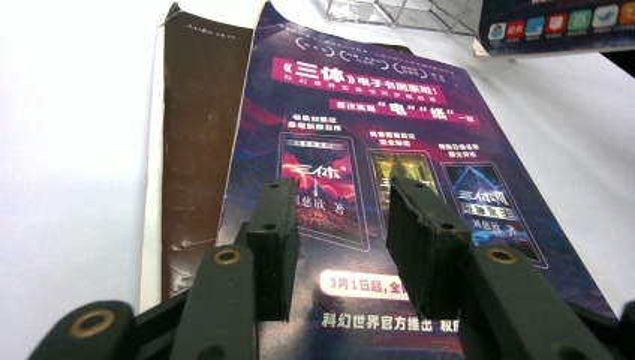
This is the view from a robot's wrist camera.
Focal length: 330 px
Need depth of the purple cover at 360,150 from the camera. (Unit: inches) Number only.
7.0
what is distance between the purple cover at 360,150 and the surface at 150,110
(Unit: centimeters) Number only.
11.4
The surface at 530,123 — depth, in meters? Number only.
0.283
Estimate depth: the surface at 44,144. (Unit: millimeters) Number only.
142
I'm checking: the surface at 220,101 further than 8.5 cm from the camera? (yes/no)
yes
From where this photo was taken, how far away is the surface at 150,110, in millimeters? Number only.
172
